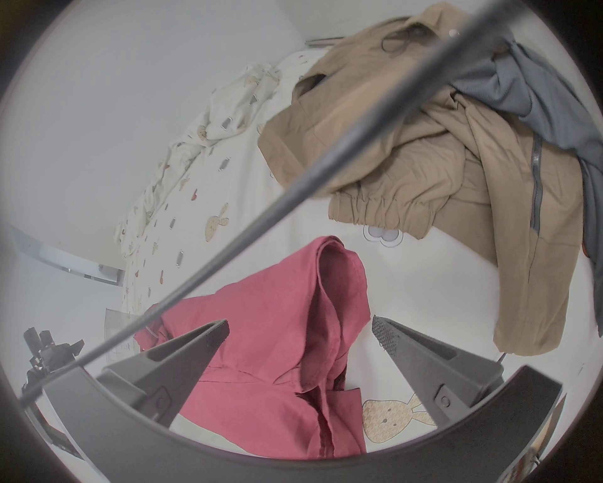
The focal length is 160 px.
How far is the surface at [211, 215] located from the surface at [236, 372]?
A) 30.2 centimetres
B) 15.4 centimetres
A
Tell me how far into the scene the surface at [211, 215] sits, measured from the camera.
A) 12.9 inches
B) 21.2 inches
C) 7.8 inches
A
